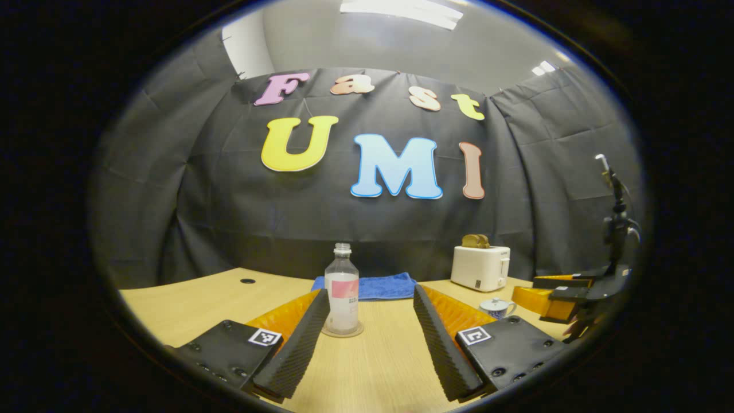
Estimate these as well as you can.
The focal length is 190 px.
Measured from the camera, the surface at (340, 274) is 11.4 in away.
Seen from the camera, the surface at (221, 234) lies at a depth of 23.9 in.
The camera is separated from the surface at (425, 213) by 26.7 in.
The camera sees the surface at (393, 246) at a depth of 25.8 in.
